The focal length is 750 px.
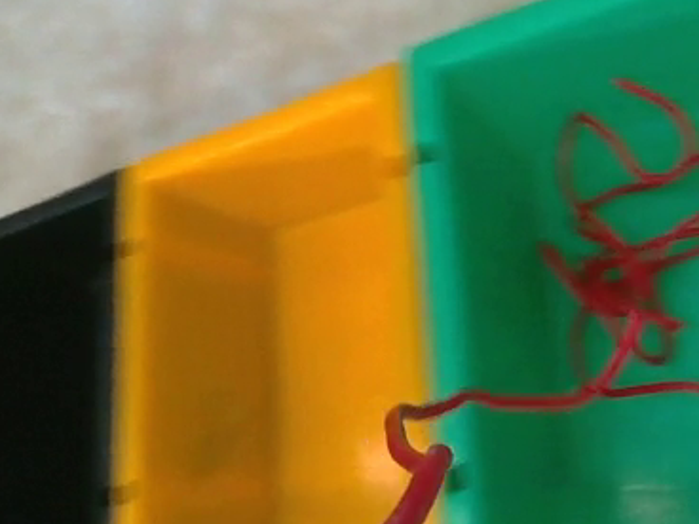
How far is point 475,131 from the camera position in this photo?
23.3cm

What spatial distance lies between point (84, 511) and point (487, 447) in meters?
0.26

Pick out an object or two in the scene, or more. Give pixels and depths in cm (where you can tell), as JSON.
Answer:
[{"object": "orange bin", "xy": [270, 346], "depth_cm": 32.4}, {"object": "black bin", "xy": [33, 401], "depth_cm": 35.7}, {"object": "red cable", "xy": [631, 287]}]

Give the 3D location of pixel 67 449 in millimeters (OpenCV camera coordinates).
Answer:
(-144, 96, 370)

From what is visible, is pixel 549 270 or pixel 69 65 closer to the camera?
pixel 549 270

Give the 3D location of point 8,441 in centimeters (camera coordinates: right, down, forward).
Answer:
(-16.2, 8.5, 34.3)

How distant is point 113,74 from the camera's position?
437mm

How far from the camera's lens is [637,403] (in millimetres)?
241

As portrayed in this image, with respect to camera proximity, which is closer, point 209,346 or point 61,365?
point 209,346

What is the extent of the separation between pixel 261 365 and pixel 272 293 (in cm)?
3.4

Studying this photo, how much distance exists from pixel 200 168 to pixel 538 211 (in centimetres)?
12.0

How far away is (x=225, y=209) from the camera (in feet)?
1.00

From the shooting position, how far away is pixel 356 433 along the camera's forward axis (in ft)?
0.96

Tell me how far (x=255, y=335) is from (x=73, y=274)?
0.388 feet

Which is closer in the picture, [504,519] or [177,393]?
[504,519]

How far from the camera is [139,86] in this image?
1.378ft

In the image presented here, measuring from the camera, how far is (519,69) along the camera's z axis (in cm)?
21.7

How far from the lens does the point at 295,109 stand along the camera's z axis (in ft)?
0.81
